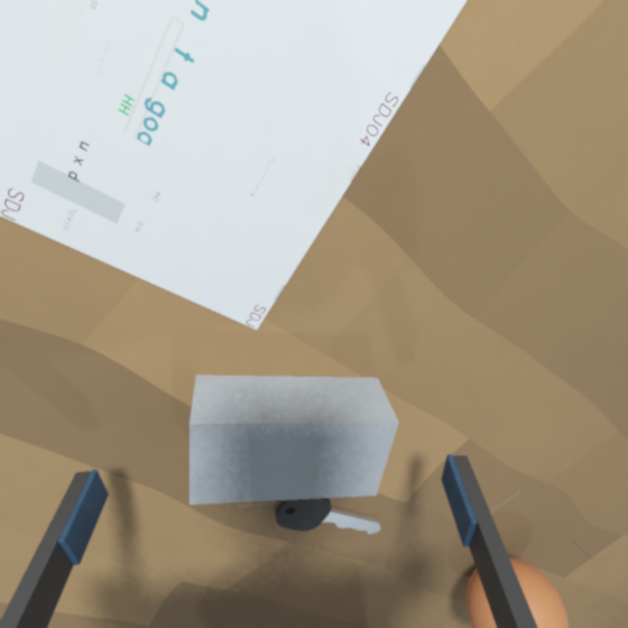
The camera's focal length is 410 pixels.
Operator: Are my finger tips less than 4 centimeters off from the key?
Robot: no
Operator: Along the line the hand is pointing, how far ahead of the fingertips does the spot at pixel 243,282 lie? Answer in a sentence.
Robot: The remaining forward travel before the fingers are even with the spot at pixel 243,282 is 2.3 centimeters.
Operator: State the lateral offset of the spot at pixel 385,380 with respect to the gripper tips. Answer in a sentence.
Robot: Relative to the jaws, the side-to-side position of the spot at pixel 385,380 is 3.4 centimeters right.
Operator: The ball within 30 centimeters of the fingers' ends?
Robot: yes
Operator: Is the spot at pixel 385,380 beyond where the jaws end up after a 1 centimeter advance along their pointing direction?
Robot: yes
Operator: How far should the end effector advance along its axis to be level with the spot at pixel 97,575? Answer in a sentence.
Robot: Counting only the direction the gripper points, the spot at pixel 97,575 is ahead of the jaw tips by 0.7 centimeters.
